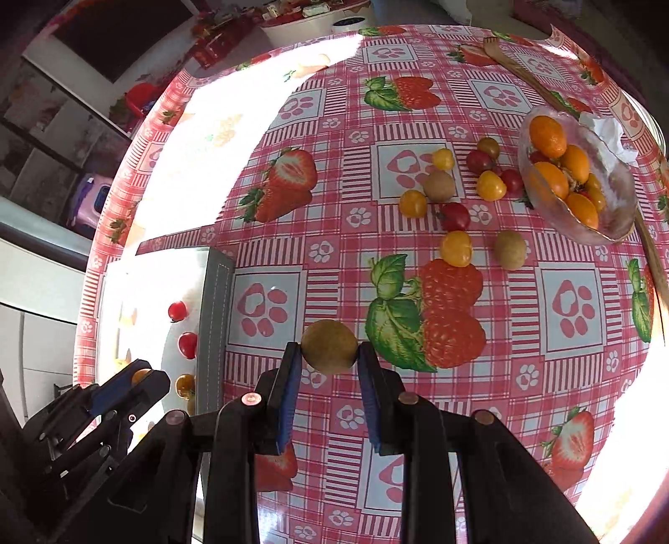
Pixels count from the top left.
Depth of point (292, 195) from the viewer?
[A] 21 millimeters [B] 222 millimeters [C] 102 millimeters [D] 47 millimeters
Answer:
B
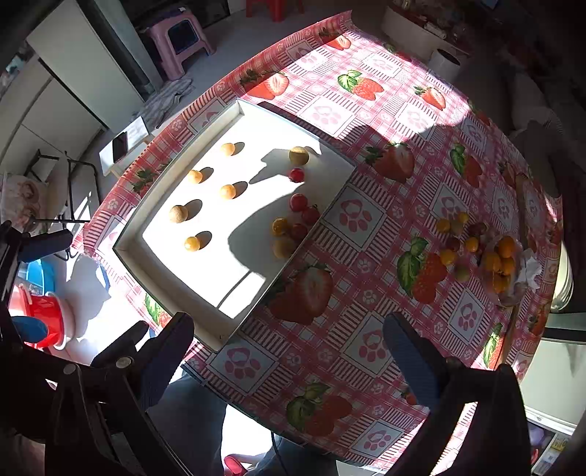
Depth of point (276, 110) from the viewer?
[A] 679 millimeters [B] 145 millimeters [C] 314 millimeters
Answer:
C
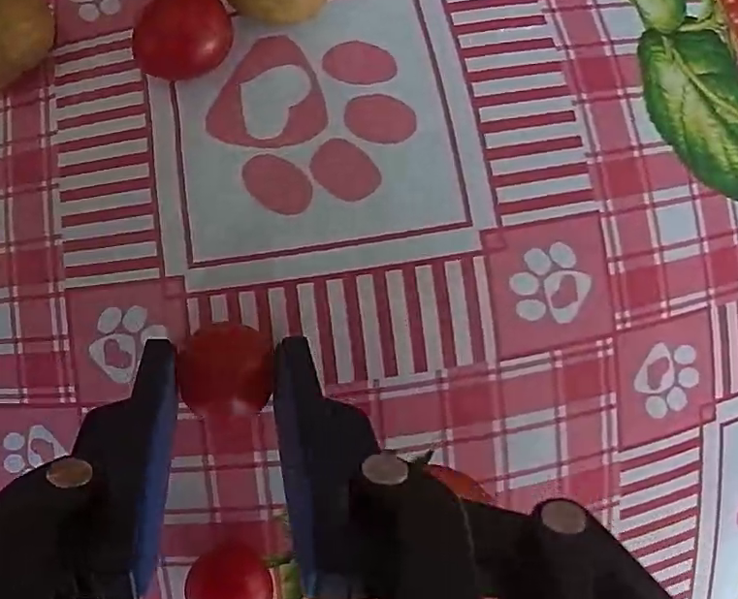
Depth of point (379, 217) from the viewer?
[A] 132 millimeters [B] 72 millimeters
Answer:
A
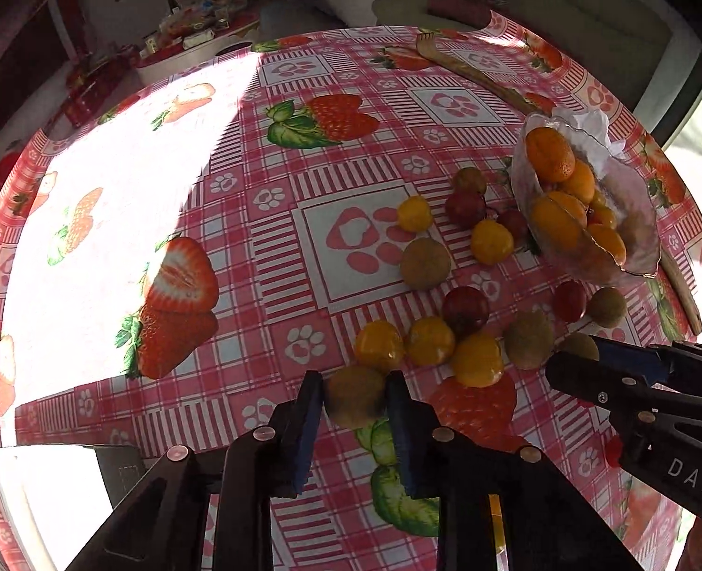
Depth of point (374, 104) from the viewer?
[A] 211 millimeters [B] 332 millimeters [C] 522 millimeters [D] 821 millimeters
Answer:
A
